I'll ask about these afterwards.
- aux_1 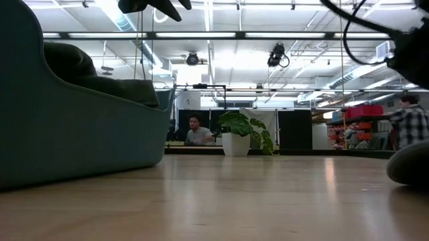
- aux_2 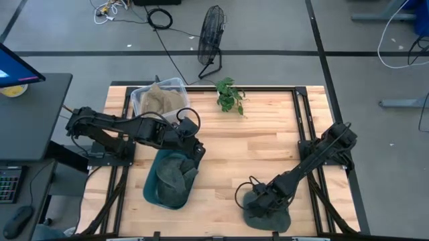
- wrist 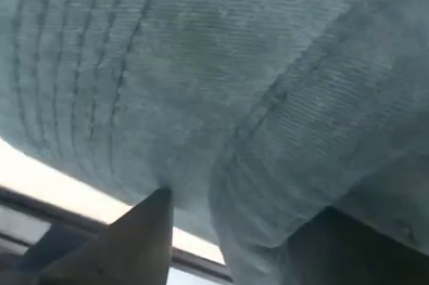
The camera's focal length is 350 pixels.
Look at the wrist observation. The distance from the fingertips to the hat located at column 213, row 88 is 3.9 centimeters.
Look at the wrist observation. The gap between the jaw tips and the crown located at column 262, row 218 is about 1.6 centimeters.
